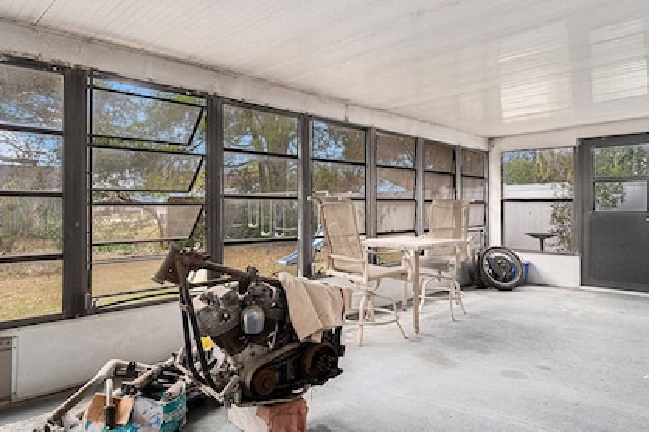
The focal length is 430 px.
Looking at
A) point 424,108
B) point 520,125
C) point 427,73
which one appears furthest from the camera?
point 520,125

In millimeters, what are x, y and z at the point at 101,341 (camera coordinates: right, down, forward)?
(-1604, 900, 3080)

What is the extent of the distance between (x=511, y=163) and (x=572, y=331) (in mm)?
3776

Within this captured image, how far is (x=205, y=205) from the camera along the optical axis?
3687 millimetres

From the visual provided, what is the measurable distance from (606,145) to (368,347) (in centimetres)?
509

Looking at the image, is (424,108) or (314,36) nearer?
(314,36)

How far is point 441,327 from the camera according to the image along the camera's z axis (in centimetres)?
441

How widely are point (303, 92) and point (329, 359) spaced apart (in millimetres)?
3164

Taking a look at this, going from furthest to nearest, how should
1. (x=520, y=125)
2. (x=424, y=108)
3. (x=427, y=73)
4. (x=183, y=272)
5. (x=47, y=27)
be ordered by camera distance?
1. (x=520, y=125)
2. (x=424, y=108)
3. (x=427, y=73)
4. (x=47, y=27)
5. (x=183, y=272)

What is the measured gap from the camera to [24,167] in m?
2.83

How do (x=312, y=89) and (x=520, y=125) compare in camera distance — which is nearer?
(x=312, y=89)

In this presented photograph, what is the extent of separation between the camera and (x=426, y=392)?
111 inches

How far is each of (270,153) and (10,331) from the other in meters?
2.55

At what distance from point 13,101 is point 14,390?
6.09 feet

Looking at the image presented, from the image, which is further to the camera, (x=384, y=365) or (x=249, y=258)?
(x=249, y=258)

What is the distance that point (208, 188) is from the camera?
3.70 metres

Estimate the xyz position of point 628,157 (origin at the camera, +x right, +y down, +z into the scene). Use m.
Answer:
(4.38, -0.84, 6.13)

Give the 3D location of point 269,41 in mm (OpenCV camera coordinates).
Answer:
(-412, -1307, 3186)

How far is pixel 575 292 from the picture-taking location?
6.25m

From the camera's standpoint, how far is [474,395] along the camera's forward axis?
109 inches

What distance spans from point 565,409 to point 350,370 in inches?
56.0

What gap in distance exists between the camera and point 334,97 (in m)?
4.88

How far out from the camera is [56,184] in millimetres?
2961
